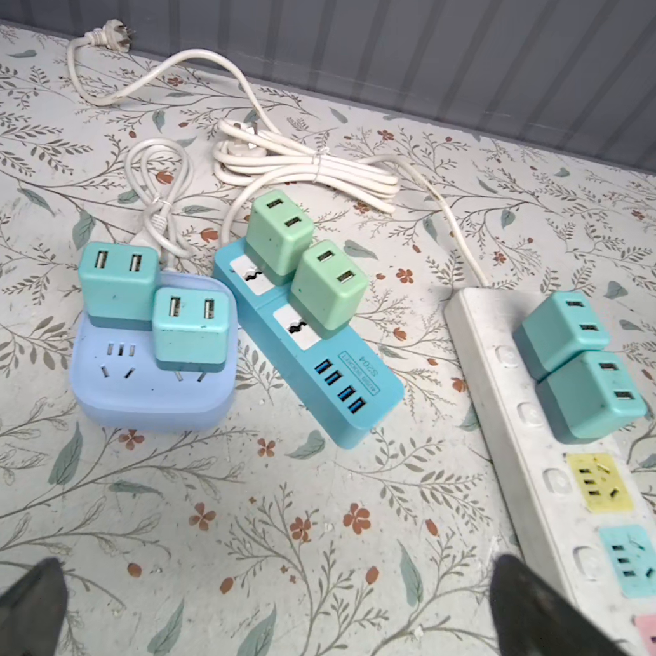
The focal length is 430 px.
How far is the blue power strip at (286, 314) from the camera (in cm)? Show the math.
Actual size ≈ 15.7 cm
Edges: (229, 245), (377, 423)
Apparent size = √((377 - 229)² + (423 - 245)²) = 231 px
Distance = focal length · actual size / apparent size = 430 · 15.7 / 231 = 29.2 cm
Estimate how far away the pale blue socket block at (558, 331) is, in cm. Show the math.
Actual size ≈ 3.9 cm
Edges: (543, 301), (571, 358)
Apparent size = √((571 - 543)² + (358 - 301)²) = 64 px
Distance = focal length · actual size / apparent size = 430 · 3.9 / 64 = 26.2 cm
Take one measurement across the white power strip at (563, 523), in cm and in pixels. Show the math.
Actual size ≈ 8.4 cm
Edges: (520, 545), (636, 487)
Apparent size = √((636 - 520)² + (545 - 487)²) = 130 px
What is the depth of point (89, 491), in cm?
24.4
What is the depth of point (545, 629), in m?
0.075
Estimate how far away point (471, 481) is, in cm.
28.6
